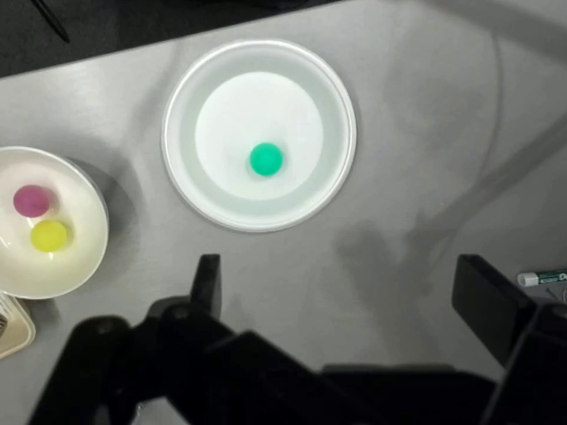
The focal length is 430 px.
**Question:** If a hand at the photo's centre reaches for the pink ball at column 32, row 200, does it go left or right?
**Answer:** left

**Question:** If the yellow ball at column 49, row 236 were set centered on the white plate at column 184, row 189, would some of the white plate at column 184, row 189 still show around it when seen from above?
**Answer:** yes

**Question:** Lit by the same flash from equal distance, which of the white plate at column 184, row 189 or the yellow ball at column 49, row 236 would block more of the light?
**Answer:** the white plate

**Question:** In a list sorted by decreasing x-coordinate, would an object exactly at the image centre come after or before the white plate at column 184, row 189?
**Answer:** before

